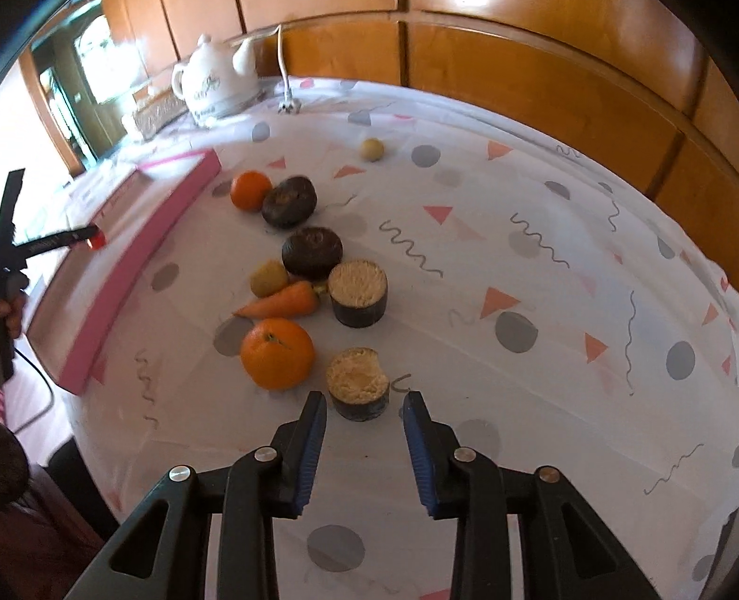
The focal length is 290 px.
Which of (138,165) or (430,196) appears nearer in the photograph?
(430,196)

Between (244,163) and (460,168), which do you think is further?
(244,163)

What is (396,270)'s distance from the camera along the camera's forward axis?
0.673ft

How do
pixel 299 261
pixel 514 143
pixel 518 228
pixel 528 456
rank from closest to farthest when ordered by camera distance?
pixel 528 456 → pixel 299 261 → pixel 518 228 → pixel 514 143

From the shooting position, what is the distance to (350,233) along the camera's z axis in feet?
0.74

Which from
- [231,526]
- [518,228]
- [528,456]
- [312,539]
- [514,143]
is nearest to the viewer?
[231,526]

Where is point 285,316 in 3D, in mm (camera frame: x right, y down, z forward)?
(-54, 10, 180)

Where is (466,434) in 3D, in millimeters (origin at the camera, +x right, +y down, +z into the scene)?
(55, 74, 143)

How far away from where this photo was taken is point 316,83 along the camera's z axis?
399mm

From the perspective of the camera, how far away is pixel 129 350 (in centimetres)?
17.2

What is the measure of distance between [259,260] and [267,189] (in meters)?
0.07

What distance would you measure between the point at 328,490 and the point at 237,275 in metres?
0.16

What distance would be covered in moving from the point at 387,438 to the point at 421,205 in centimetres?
18.9

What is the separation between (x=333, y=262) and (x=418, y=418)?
0.411 feet

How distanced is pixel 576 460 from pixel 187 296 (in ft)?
0.99

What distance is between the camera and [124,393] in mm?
152

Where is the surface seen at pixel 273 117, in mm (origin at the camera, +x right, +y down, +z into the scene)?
(-125, -248, 317)

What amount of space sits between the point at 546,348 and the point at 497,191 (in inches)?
6.24

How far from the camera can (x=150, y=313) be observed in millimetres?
190

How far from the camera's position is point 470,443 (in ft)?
0.46

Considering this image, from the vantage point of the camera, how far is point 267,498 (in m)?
0.06

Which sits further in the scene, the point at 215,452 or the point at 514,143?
the point at 514,143

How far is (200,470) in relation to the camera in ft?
0.42
